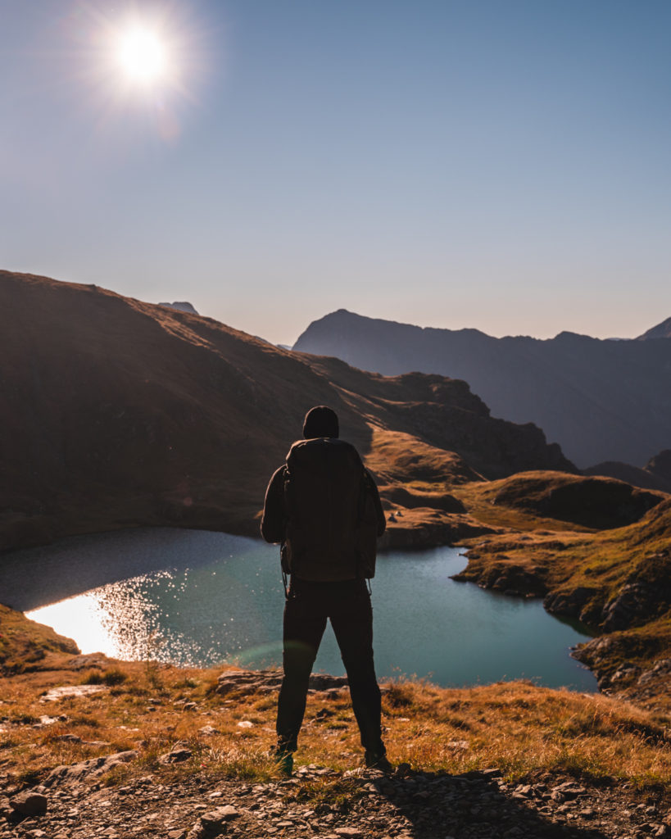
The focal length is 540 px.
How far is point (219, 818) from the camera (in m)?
5.309
